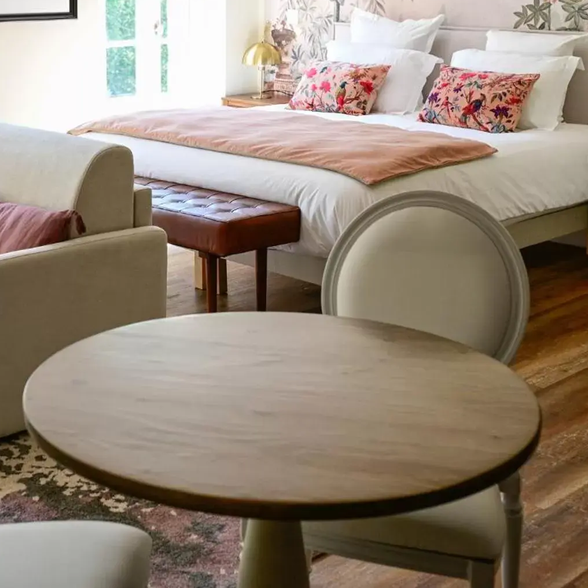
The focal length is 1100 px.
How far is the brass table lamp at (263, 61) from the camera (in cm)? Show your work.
Edges: (251, 45), (268, 97)
Real size: about 33.4 cm
Size in the image = sqrt((268 - 251)^2 + (97 - 45)^2) = 55 px
Depth = focal length * real size / size in the image = 1100 * 33.4 / 55 = 668.0 cm
